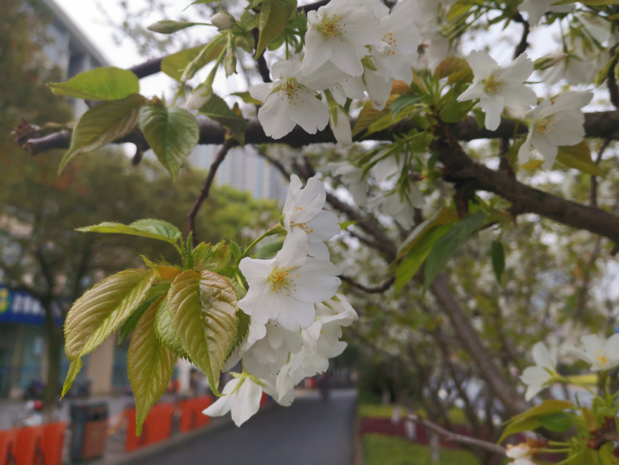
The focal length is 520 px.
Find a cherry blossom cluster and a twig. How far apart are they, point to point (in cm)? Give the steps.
Cherry blossom cluster: pixel (288, 308), depth ≈ 25.0 cm
Twig: pixel (457, 435), depth ≈ 53.7 cm
Difference across the image ≈ 24.0 cm
Depth difference = 53.7 - 25.0 = 28.7 cm
Total distance = sqrt(difference across the image^2 + depth difference^2) = sqrt(24.0^2 + 28.7^2) = 37.4 cm
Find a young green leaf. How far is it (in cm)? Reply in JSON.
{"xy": [149, 365], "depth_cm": 24.3}
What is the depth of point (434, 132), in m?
0.363
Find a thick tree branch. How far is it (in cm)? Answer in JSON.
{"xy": [466, 128], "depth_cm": 42.4}
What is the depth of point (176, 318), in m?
0.234
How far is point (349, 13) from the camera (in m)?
0.278
